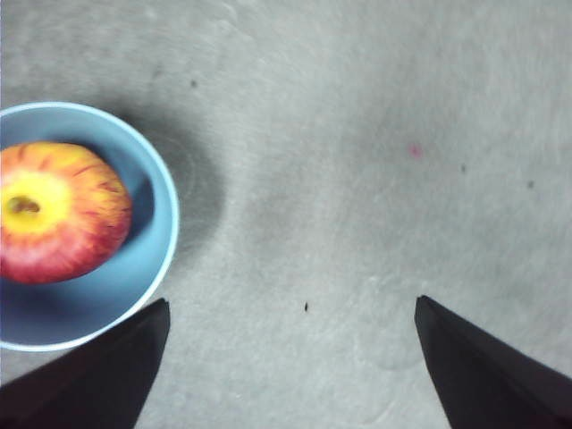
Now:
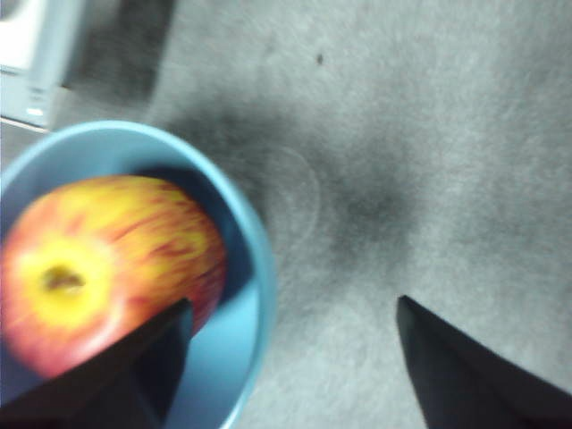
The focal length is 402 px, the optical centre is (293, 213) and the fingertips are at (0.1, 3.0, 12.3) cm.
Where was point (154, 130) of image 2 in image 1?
[96, 110]
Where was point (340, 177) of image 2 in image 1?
[209, 159]
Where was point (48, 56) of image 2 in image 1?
out of view
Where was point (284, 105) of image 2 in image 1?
[168, 110]
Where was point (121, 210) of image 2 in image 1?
[77, 157]
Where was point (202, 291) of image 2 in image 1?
[123, 220]
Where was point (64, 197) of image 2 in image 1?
[29, 149]
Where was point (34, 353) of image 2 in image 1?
[4, 257]
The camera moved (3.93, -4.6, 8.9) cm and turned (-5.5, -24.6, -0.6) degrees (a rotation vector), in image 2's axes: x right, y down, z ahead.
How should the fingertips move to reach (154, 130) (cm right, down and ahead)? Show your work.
Same point in image 1: (96, 110)
Lens distortion: small
With the camera's turn undone = (96, 110) rotated by (5.5, 24.6, 0.6) degrees = (281, 79)
Shift in x = 281 - 154 = 127 px
Pixels from centre = 281 - 293 = -12 px
Depth = (focal length * move right - pixels from centre * move ahead) / shift = (402 * 3.93 - (-12) * 8.9) / 127 = (1579.86 - (-106.8)) / 127 = 1686.66 / 127 = 13.3 cm
Right of the camera = (x - centre x) * depth / focal length = (154 - 293) * 13.3 / 402 = -4.6 cm
Down from the camera = (y - centre y) * depth / focal length = (130 - 213) * 13.3 / 402 = -2.7 cm
From the fingertips = (right, down, depth) - fingertips = (-4.6, -2.7, 13.3) - (0.1, 3.0, 12.3) = (-4.7, -5.7, 1.0) cm
Is that point where the fingertips would close? no
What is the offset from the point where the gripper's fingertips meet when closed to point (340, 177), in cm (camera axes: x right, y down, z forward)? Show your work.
Same point in image 1: (209, 159)
Lens distortion: small
With the camera's turn undone = (209, 159) rotated by (5.5, 24.6, 0.6) degrees = (385, 118)
Shift in y = 118 - 177 = -59 px
Pixels from centre = 118 - 213 = -95 px
Depth = (focal length * move down - pixels from centre * move ahead) / shift = (402 * (-4.6) - (-95) * 8.9) / (-59) = (-1849.2 - (-845.5)) / (-59) = -1003.7 / (-59) = 17.0 cm
Right of the camera = (x - centre x) * depth / focal length = (340 - 293) * 17.0 / 402 = 2.0 cm
Down from the camera = (y - centre y) * depth / focal length = (177 - 213) * 17.0 / 402 = -1.5 cm
From the fingertips = (right, down, depth) - fingertips = (2.0, -1.5, 17.0) - (0.1, 3.0, 12.3) = (1.9, -4.5, 4.7) cm
Is that point where the fingertips would close? no
